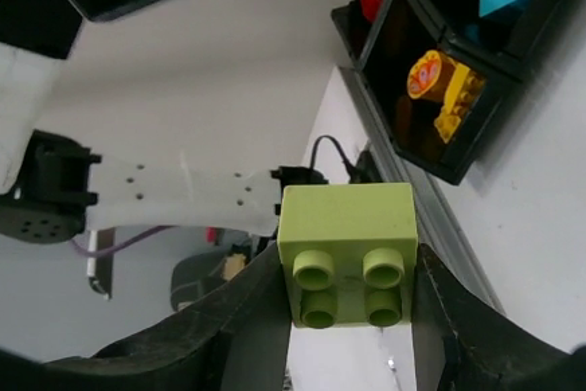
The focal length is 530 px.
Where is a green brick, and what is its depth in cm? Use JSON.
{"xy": [348, 238], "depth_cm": 11.8}
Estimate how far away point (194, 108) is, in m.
0.838
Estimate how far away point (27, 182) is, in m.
0.466
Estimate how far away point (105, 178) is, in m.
0.506
